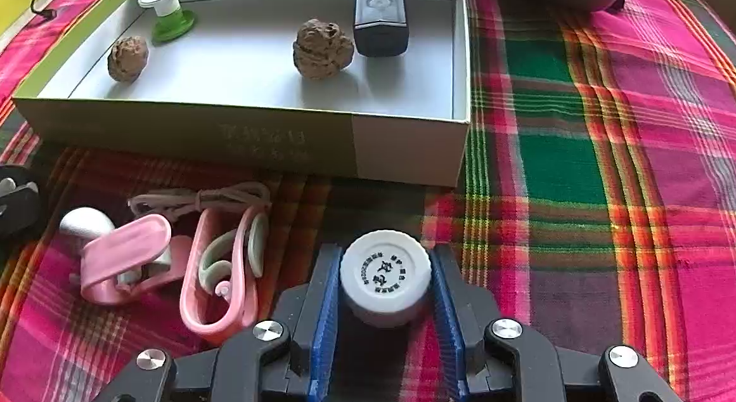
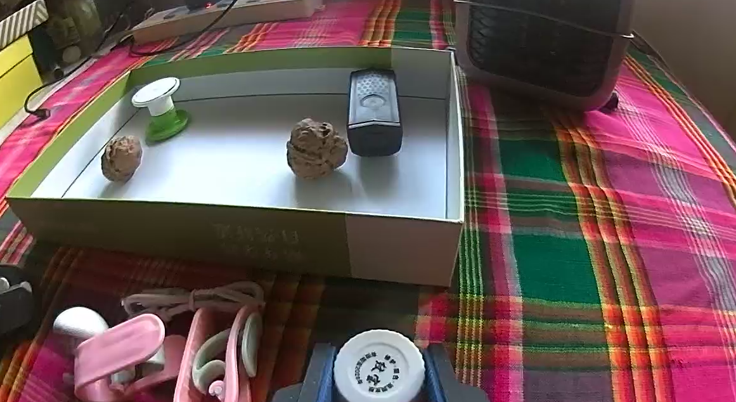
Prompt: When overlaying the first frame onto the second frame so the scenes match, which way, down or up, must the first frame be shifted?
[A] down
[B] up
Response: A

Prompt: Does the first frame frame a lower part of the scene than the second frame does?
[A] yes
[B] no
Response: A

